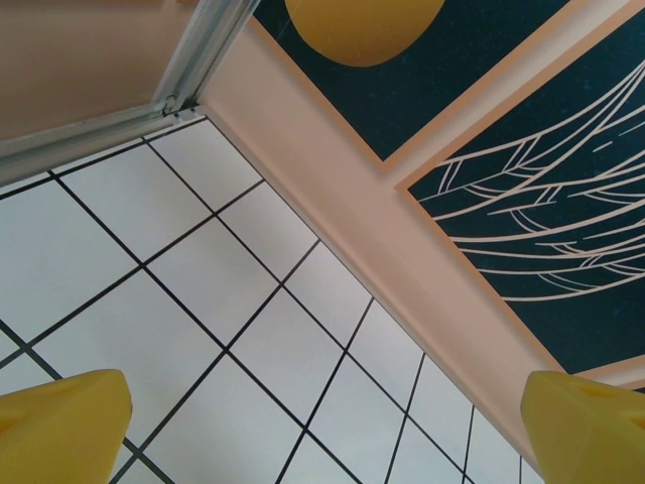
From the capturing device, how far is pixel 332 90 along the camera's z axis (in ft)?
1.45

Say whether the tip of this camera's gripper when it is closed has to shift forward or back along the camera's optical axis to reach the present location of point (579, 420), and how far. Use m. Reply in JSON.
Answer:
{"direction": "back", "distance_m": 0.018}

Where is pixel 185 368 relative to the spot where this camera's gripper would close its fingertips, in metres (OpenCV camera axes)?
(-0.107, 0.063, 0.218)

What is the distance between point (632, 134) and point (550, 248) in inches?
5.11

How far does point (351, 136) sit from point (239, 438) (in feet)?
1.07

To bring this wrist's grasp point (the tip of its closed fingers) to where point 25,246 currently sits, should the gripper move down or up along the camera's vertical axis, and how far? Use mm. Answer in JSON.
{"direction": "up", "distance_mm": 33}

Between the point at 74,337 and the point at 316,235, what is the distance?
0.29 meters

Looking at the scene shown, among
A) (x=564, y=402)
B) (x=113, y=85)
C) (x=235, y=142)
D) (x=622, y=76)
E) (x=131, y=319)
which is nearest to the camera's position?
(x=564, y=402)

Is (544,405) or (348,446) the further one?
(348,446)

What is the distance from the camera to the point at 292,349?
0.39 meters

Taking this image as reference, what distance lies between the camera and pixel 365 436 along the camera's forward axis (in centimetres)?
38.8

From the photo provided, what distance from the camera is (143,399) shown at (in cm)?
28.1

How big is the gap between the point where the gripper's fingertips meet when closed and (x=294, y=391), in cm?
28.8

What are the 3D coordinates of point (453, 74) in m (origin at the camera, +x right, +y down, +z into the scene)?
(0.128, -0.165, 0.384)

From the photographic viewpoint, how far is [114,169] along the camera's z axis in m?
0.36

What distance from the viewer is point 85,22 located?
0.32 m

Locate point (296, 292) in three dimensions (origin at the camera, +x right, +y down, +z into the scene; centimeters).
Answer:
(-2.5, 5.2, 42.6)

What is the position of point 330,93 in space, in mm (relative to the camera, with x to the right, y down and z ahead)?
(11, -168, 443)

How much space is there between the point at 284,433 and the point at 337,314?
148 millimetres

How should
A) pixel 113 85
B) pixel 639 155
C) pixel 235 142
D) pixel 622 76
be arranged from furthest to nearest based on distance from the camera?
1. pixel 235 142
2. pixel 113 85
3. pixel 639 155
4. pixel 622 76

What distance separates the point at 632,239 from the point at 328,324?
315 millimetres

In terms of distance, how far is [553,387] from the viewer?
84 millimetres

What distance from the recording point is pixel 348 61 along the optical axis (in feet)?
1.37

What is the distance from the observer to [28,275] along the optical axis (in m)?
0.27

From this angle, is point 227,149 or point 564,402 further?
point 227,149

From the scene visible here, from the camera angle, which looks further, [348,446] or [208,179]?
[208,179]

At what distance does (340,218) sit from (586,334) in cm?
31.7
